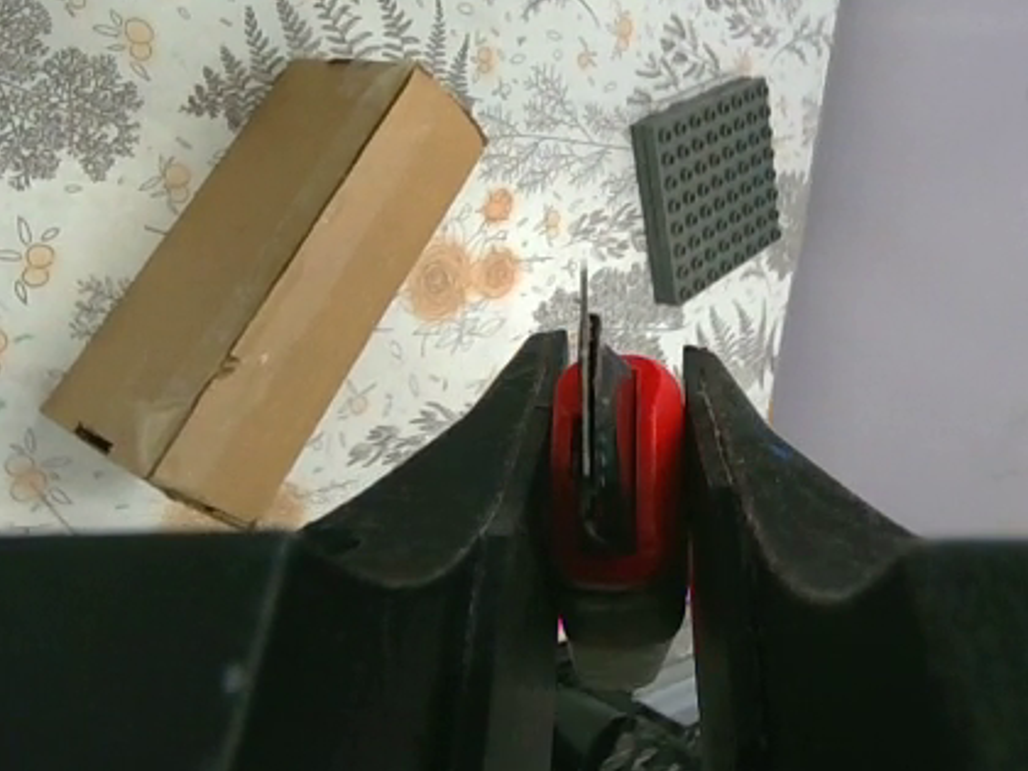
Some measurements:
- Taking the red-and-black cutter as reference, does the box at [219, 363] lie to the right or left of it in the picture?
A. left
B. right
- A
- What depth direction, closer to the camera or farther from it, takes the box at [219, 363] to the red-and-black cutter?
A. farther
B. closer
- B
